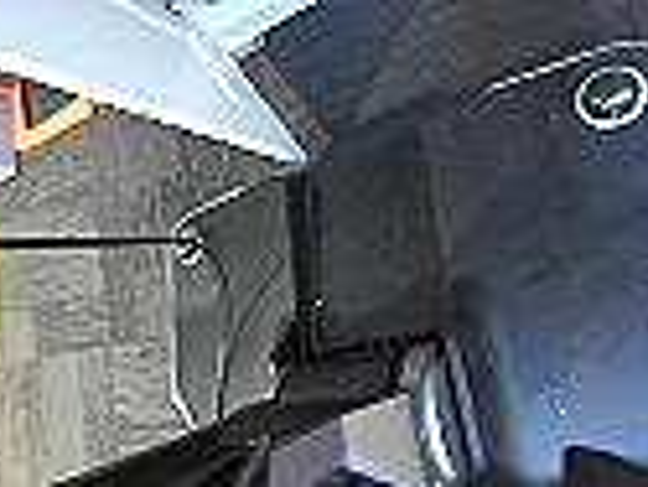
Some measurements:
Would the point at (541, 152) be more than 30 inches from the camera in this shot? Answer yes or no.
No
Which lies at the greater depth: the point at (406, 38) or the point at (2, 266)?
The point at (2, 266).
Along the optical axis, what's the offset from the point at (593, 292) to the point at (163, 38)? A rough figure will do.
About 14 inches further away.
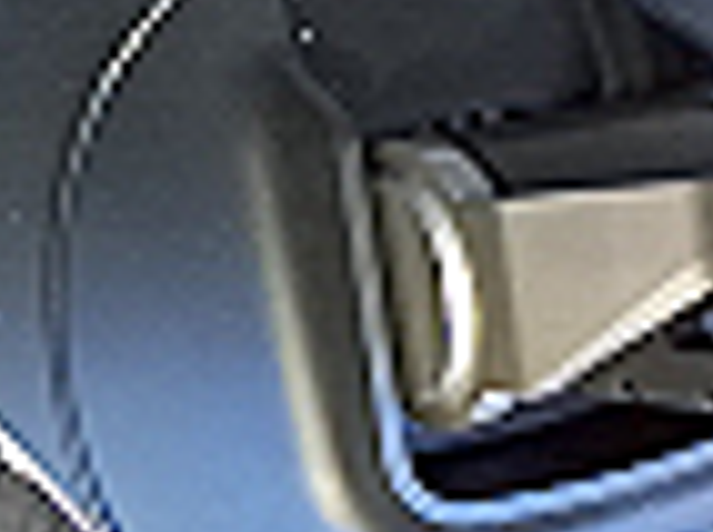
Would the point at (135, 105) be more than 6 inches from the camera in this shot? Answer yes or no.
Yes
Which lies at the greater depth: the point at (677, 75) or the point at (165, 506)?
The point at (677, 75).
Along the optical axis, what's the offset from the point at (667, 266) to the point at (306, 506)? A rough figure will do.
About 5 inches further away.
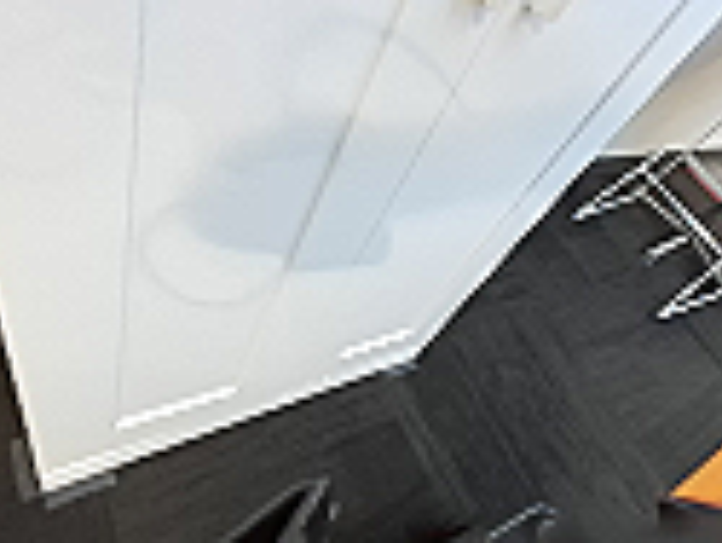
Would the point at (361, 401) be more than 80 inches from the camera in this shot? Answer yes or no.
No
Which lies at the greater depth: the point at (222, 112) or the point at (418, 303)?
The point at (418, 303).
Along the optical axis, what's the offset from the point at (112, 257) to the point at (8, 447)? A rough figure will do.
About 15 inches further away.
